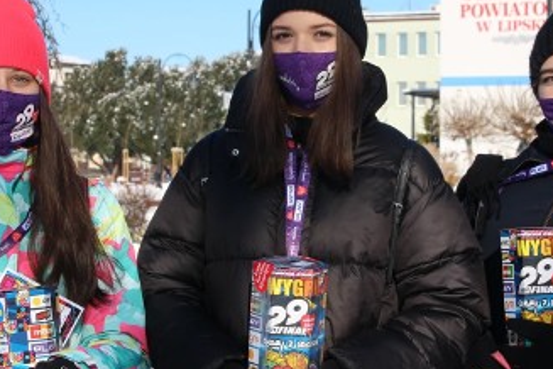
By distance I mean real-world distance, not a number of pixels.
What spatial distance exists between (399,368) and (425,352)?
0.27 ft

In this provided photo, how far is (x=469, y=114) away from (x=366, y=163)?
5275 centimetres

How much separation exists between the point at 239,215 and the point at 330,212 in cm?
23

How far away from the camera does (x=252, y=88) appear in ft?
11.0

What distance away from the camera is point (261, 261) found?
2.88 metres

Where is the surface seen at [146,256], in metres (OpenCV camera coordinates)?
(-0.33, 0.18, 3.35)

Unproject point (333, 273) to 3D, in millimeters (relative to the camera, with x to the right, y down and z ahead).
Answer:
(135, 209, 3110)

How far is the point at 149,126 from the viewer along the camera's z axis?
211 ft

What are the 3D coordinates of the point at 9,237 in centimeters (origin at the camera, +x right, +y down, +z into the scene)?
(-62, 12, 307)

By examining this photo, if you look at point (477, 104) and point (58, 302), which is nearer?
point (58, 302)

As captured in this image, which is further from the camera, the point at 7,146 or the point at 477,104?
the point at 477,104

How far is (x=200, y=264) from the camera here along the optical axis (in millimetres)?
3319

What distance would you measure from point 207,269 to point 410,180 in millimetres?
546

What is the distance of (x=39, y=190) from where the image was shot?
10.2ft

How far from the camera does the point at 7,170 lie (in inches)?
125

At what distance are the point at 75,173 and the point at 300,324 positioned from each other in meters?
0.73

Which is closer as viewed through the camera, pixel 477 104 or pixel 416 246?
pixel 416 246

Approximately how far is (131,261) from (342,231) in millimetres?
527

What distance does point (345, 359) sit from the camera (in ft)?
9.67

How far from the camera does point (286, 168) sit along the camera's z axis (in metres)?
3.26

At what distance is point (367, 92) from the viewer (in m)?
3.30
